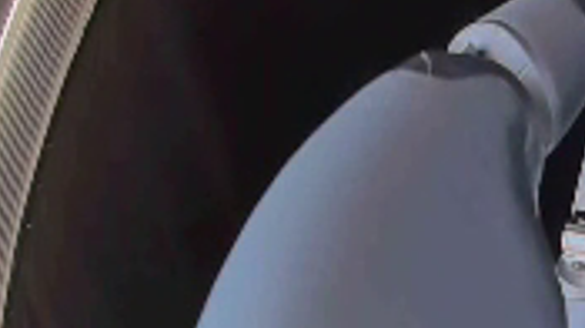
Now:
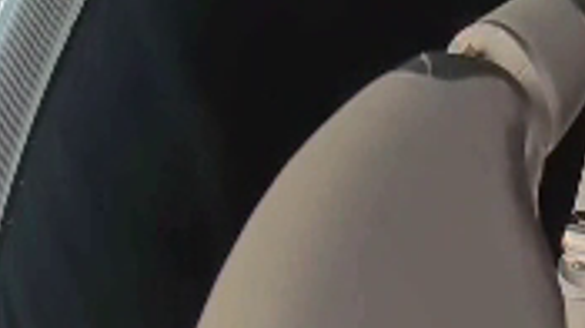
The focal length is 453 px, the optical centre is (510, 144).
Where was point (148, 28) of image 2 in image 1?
[160, 24]
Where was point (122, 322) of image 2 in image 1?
[143, 318]
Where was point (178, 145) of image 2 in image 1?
[195, 137]
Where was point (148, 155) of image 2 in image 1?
[164, 149]
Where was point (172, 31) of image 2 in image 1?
[184, 25]
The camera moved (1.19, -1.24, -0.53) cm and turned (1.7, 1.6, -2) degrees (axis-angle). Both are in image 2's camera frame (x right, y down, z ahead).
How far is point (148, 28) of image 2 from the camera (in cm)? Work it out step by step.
Match in image 1: (160, 24)
Lens distortion: too large to triangulate
Depth by eye ≈ 87.8 cm
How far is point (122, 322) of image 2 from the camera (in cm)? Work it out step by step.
Match in image 1: (143, 318)
Lens distortion: too large to triangulate
Depth by eye ≈ 67.4 cm
